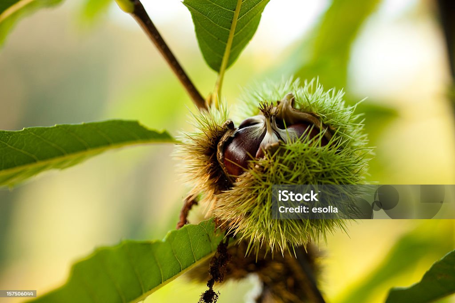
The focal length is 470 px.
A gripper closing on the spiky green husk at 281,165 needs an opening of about 6.6 cm.
